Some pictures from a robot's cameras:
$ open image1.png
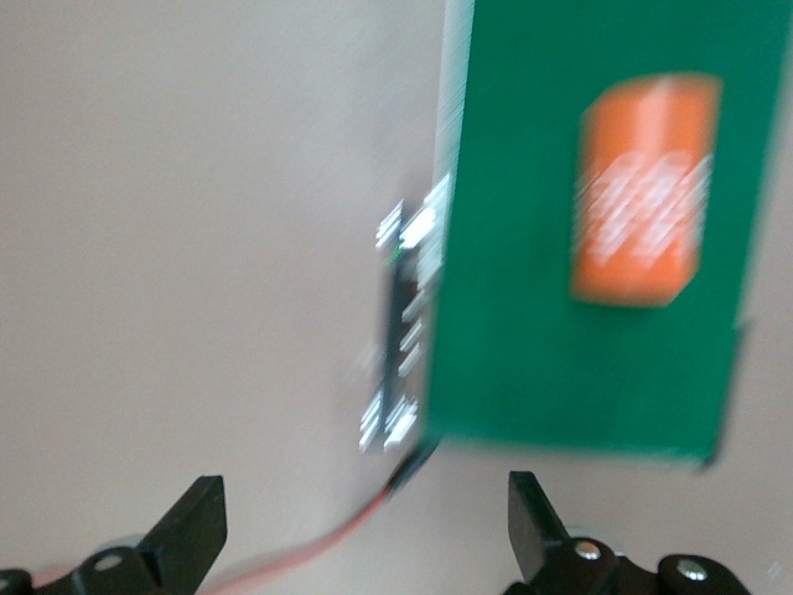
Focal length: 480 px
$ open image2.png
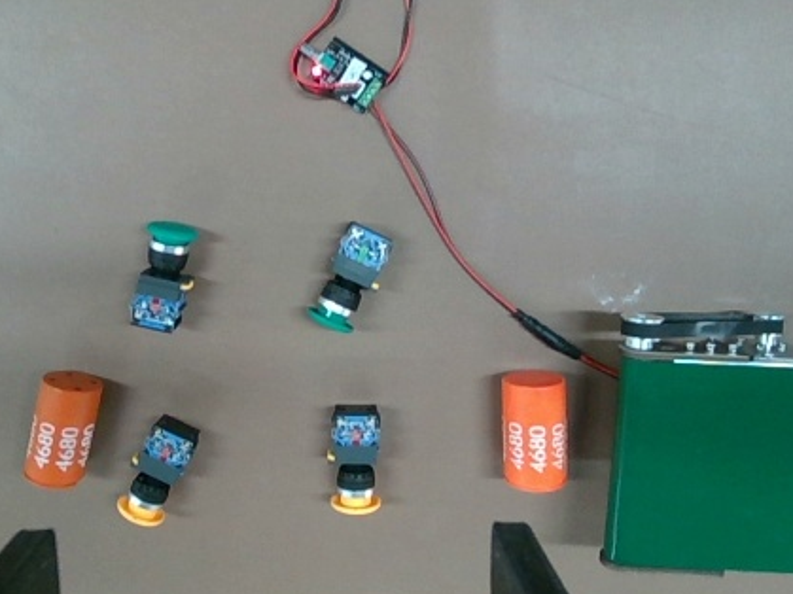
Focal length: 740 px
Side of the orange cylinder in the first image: right.
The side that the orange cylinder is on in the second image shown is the left.
